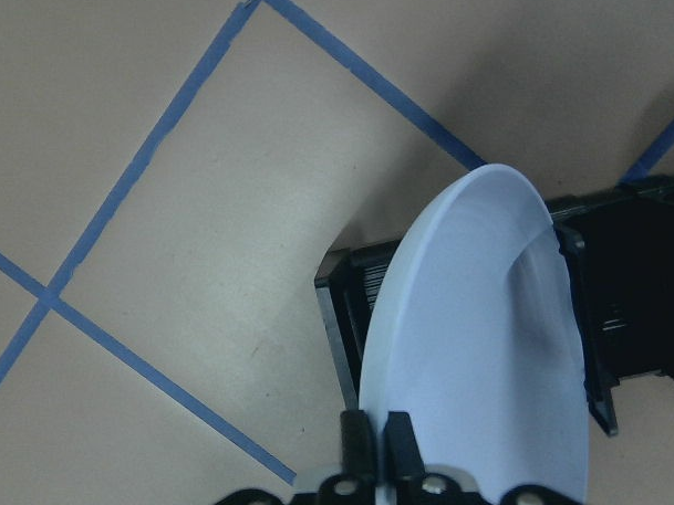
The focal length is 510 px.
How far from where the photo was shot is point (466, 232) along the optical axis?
23.1cm

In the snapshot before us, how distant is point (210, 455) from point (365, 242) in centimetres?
18.2

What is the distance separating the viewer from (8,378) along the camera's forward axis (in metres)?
0.348

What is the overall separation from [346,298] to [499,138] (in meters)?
0.134

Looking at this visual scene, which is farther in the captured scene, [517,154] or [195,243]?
[195,243]

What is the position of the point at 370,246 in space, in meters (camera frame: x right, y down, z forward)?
(0.020, -0.003, 0.308)

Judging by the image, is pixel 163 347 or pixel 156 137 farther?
pixel 163 347

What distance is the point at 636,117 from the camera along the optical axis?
0.295 meters

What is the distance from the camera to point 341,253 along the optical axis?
0.987 ft

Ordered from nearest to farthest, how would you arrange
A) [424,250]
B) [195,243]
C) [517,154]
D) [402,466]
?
[402,466] < [424,250] < [517,154] < [195,243]

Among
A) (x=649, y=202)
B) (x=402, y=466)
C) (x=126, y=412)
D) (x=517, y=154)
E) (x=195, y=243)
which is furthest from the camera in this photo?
(x=126, y=412)

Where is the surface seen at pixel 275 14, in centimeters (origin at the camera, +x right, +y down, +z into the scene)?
(-3.6, -13.7, 29.7)

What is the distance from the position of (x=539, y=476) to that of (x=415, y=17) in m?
0.254

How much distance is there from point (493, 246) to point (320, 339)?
13.3 cm

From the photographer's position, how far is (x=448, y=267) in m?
0.228

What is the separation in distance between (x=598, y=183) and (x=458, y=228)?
0.424 feet

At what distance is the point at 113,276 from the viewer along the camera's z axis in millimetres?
331

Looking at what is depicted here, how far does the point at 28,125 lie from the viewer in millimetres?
316

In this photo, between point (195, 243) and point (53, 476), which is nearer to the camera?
point (195, 243)

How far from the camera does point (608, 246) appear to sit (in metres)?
0.281

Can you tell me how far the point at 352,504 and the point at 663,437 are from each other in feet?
1.022

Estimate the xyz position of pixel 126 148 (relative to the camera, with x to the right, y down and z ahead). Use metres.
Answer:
(-0.129, -0.064, 0.315)

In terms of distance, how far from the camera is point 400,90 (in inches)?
11.82
